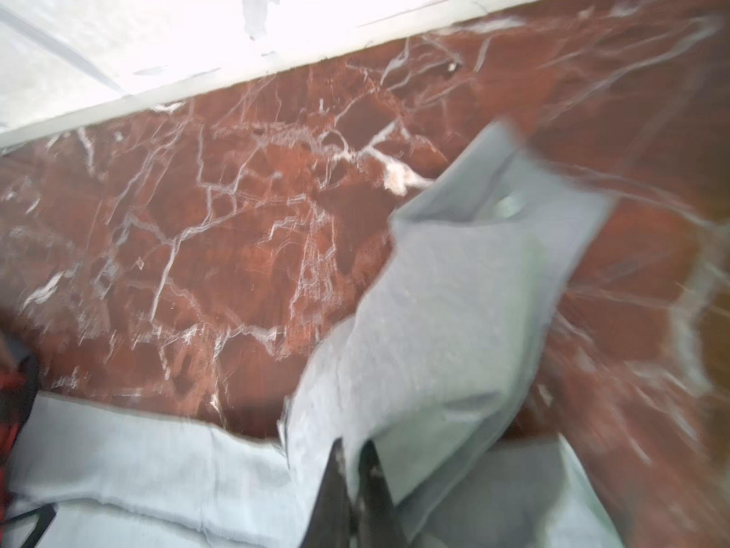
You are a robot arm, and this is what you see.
Seen from the camera, which is farther off, the spot at (583,284) or the spot at (333,269)?
the spot at (333,269)

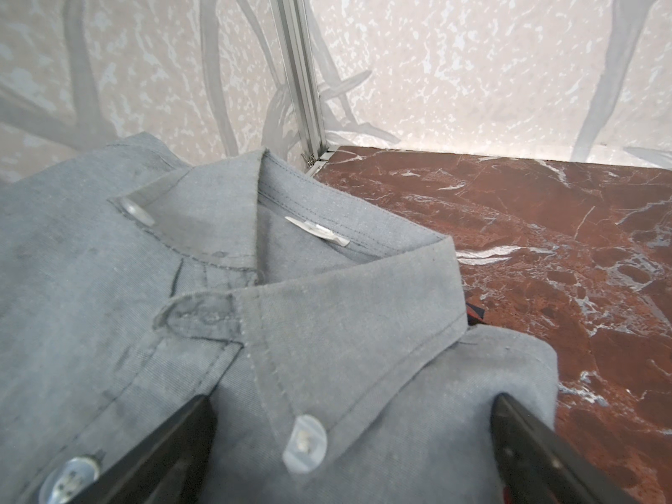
Seen from the camera, which is farther off, the spot at (471,149) or the spot at (665,352)?
the spot at (471,149)

